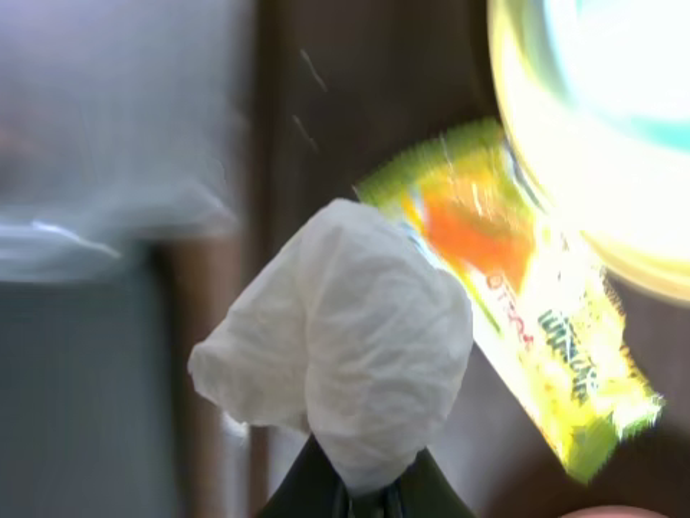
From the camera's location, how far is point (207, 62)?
0.576 ft

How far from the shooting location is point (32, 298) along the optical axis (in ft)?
0.602

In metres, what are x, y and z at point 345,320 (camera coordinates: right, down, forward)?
(0.000, 0.010, 0.079)

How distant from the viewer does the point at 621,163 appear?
0.572ft

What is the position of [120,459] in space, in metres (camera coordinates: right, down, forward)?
(-0.090, 0.081, 0.188)

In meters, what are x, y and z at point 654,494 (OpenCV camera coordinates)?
(0.129, 0.098, 0.189)

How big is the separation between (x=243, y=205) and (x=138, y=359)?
0.242ft

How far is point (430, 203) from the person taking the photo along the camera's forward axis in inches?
6.72

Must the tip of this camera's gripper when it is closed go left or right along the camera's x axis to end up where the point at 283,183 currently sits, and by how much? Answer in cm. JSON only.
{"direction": "left", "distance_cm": 2.5}

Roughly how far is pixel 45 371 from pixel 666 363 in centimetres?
24.9

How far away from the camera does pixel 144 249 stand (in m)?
0.182

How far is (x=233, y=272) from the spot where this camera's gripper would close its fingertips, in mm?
102

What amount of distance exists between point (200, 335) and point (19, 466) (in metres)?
0.091

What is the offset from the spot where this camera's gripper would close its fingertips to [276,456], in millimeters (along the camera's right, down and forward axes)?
(-29, 45, 92)

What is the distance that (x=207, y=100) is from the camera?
0.176 m

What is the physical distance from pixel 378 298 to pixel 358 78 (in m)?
0.124

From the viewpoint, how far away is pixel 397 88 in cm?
17.7

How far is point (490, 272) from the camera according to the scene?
0.173 meters

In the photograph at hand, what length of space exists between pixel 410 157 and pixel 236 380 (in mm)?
114

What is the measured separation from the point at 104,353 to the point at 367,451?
15.1 cm

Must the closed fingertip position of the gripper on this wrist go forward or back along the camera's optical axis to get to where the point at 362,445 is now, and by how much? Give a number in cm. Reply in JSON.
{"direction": "back", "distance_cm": 2.4}

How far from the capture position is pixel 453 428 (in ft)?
0.614
